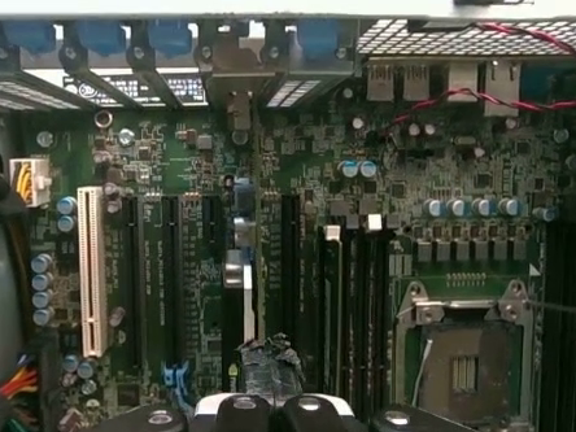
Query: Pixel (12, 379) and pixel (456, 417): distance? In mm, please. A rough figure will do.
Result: roughly 231 mm
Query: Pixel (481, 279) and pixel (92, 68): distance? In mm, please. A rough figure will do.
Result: roughly 227 mm
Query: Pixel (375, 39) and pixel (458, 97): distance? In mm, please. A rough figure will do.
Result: roughly 63 mm
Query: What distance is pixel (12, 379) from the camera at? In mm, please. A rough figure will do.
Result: roughly 225 mm
